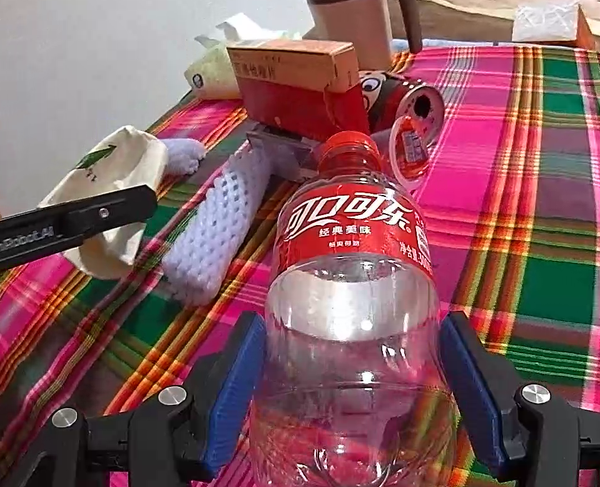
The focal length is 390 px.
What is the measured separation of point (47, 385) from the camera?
20.2 cm

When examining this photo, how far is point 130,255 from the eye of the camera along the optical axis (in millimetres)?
198

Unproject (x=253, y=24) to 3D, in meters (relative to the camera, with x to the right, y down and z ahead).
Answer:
(-0.068, -0.282, 0.444)

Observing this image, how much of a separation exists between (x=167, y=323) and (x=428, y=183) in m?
0.177

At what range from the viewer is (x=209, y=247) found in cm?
21.0

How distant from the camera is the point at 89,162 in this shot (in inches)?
7.87

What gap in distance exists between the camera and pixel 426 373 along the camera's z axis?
0.104 metres

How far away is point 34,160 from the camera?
1.042 metres

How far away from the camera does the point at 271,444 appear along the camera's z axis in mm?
103

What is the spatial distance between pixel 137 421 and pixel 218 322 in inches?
5.17

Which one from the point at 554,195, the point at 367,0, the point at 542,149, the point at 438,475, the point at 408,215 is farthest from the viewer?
the point at 367,0

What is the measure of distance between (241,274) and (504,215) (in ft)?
0.497

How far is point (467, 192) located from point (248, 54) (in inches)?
6.29

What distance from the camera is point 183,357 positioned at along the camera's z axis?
190 millimetres

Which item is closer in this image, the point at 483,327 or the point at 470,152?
the point at 483,327

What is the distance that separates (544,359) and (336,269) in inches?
3.79

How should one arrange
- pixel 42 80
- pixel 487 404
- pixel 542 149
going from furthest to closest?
pixel 42 80 > pixel 542 149 > pixel 487 404

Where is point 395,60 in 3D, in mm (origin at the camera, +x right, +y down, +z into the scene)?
(101, -202, 384)

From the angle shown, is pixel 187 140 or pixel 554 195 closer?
pixel 554 195

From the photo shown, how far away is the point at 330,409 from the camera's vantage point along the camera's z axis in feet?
0.327

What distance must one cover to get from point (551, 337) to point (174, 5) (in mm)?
1387

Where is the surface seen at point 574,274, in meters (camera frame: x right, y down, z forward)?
(0.127, 0.016, 0.147)

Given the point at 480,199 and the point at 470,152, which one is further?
the point at 470,152
